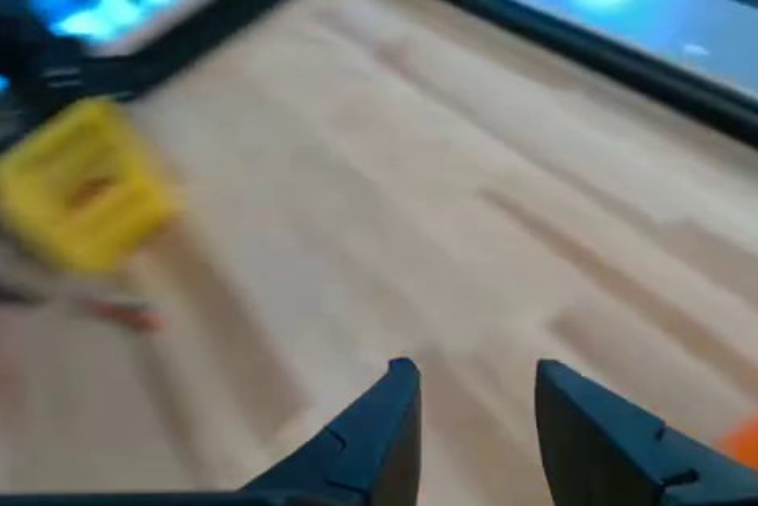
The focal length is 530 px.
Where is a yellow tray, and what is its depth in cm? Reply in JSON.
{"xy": [78, 172], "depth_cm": 50.4}
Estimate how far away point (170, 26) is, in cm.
61.3
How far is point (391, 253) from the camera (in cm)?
37.2
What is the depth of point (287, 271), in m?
0.39
